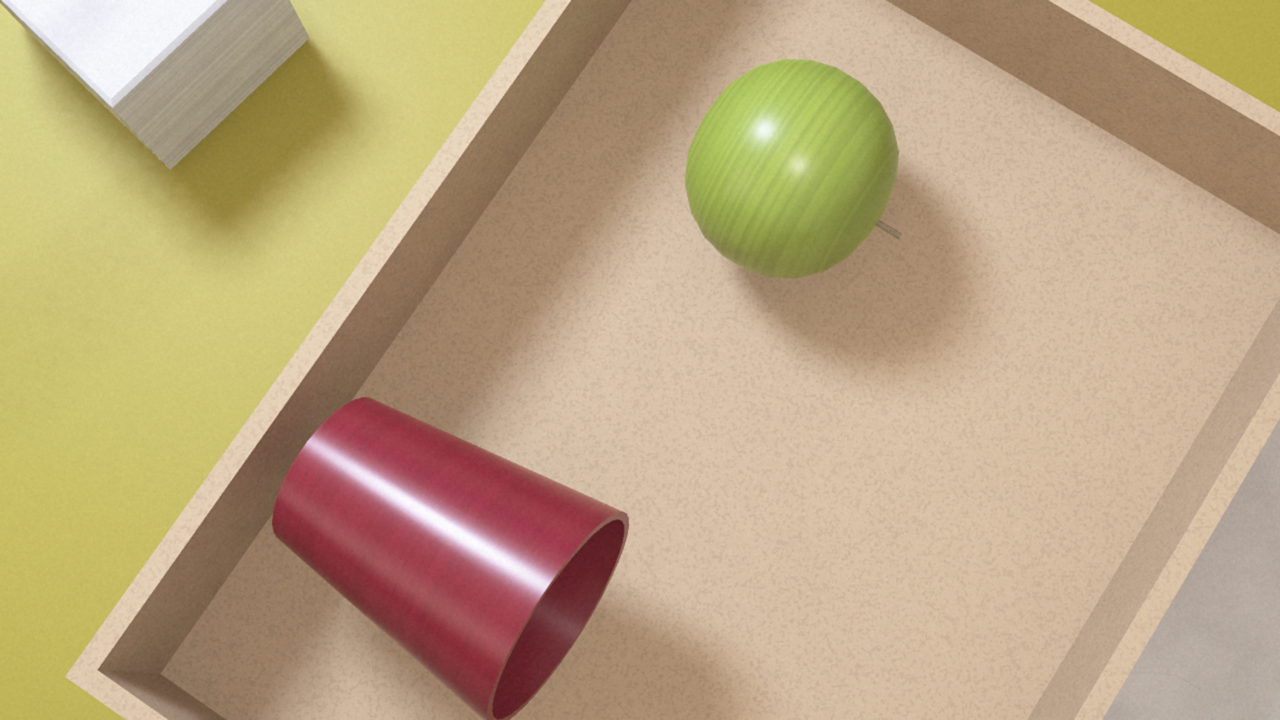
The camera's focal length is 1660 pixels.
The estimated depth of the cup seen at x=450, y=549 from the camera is 0.540 m.
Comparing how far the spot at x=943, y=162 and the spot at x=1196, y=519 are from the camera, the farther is the spot at x=943, y=162.
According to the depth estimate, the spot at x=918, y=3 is 0.671 m from the camera.
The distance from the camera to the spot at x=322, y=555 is 0.563 m.
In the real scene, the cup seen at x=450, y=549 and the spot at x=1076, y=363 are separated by 0.266 m, point to point.
